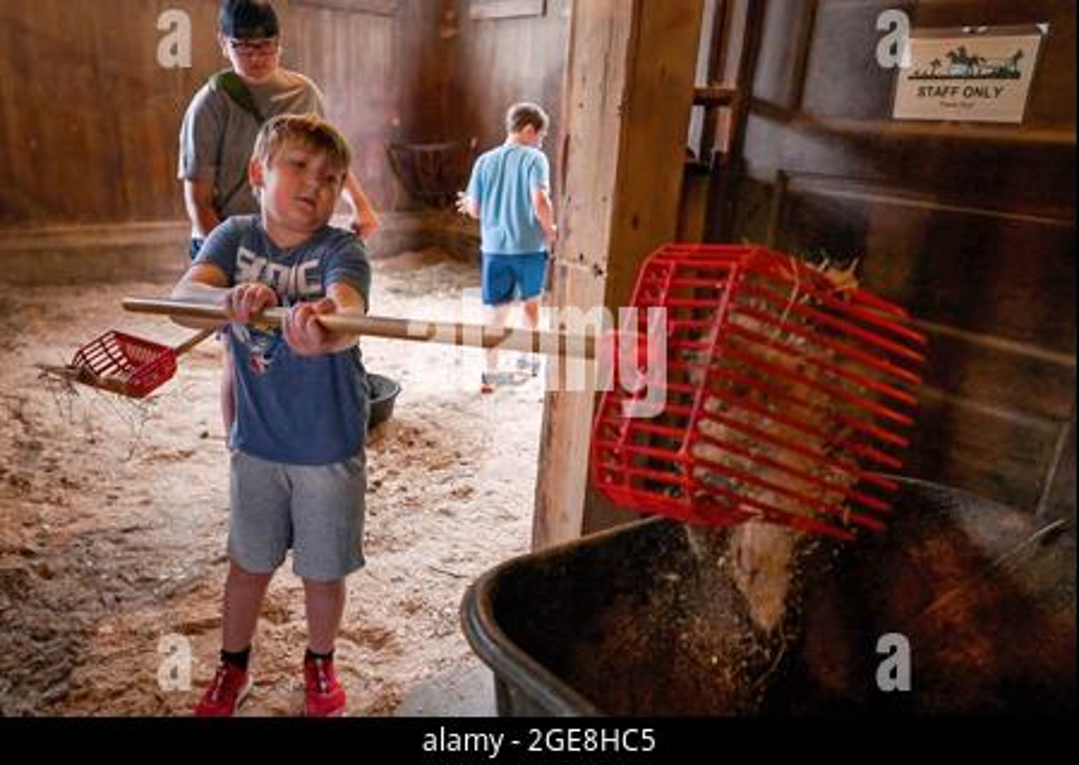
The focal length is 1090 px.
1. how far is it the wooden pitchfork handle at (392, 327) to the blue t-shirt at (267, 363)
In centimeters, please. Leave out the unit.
34.5
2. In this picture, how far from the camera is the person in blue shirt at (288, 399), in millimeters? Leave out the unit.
1980
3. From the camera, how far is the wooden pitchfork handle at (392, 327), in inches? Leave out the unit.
69.7
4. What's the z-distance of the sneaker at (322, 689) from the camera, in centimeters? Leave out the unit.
220.9
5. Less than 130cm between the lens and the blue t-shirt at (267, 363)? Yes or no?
No.
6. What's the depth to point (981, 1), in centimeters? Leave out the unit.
185.7
